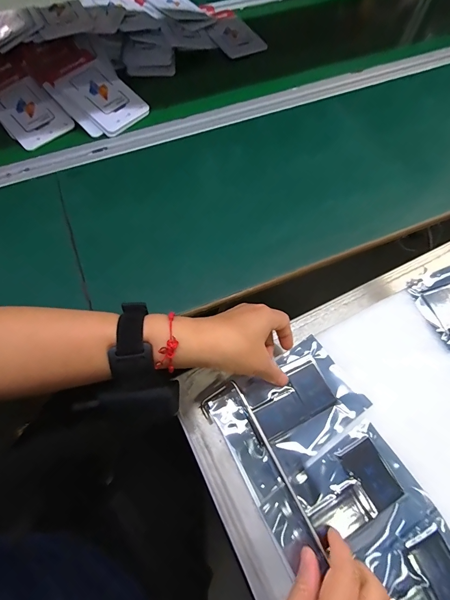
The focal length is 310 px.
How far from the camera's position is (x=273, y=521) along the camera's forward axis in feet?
0.951

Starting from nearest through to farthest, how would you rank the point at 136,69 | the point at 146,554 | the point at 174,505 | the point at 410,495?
the point at 410,495 → the point at 146,554 → the point at 174,505 → the point at 136,69

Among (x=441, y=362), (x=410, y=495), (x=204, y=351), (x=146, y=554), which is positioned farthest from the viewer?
(x=146, y=554)

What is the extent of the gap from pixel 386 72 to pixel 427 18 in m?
0.525

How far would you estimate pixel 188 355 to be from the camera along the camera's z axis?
0.266 metres

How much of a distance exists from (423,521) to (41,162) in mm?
656

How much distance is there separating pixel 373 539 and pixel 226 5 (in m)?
0.934

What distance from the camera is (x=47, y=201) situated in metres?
0.458

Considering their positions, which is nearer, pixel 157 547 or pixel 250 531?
pixel 250 531

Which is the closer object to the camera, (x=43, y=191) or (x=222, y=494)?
(x=222, y=494)

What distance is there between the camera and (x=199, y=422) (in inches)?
13.93

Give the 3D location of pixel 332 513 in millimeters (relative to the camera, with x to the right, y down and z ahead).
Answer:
(99, 196, 286)

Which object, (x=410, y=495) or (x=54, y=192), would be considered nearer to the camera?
(x=410, y=495)

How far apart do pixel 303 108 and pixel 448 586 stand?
637mm

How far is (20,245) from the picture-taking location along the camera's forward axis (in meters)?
0.460

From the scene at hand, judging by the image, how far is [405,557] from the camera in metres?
0.279

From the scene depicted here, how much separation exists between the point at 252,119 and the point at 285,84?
0.113 m

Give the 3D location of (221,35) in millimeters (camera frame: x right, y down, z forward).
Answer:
(-7, -513, 603)

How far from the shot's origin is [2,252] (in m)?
0.458

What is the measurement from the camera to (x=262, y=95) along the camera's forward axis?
54.5 centimetres

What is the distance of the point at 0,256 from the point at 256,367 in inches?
16.49

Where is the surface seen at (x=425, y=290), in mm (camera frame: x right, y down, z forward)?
(249, -11, 385)

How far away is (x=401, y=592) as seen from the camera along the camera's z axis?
267mm
